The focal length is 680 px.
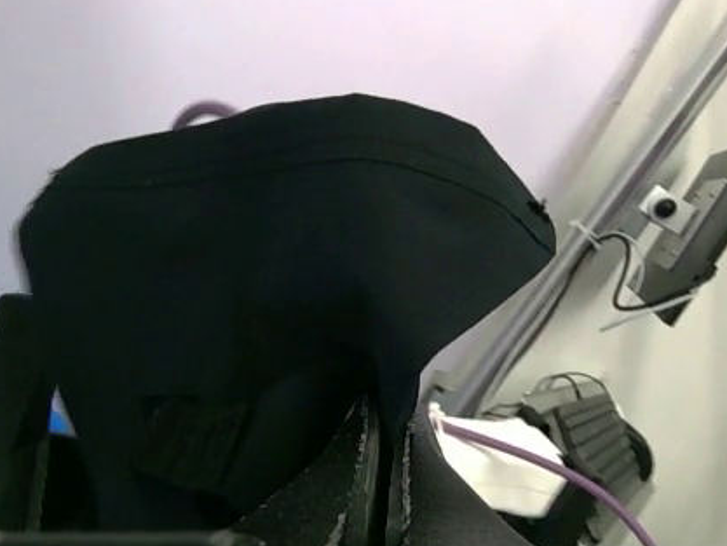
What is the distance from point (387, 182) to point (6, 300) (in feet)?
0.568

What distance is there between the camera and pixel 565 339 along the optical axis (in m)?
1.031

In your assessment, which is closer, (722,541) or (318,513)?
(318,513)

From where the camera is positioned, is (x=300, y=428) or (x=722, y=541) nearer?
(x=300, y=428)

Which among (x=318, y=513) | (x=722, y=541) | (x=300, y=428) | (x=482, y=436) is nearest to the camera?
(x=318, y=513)

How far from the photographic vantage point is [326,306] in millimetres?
146

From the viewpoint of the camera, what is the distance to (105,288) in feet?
0.543

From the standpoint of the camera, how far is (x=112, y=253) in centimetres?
16.4

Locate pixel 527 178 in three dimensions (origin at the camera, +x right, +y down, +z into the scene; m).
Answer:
(0.200, -0.114, 0.830)

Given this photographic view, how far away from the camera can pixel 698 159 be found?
1.010m

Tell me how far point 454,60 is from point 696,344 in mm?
799

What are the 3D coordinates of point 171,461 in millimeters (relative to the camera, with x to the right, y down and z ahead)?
(-45, 44, 160)

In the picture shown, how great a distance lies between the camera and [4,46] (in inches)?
21.46

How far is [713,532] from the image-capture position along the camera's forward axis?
1574 millimetres

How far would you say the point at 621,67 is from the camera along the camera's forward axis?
822 millimetres

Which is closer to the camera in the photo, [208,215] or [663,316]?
[208,215]

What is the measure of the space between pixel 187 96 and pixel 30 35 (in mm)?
120

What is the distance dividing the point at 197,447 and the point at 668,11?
840 millimetres

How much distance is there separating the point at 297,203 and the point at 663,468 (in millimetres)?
1422

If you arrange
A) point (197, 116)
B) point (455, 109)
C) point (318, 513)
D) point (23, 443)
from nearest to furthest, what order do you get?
point (318, 513) < point (23, 443) < point (197, 116) < point (455, 109)

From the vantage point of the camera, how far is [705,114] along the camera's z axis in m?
0.970

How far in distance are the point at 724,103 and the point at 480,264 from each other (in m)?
1.002

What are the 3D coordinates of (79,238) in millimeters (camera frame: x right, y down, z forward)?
(-66, -8, 166)
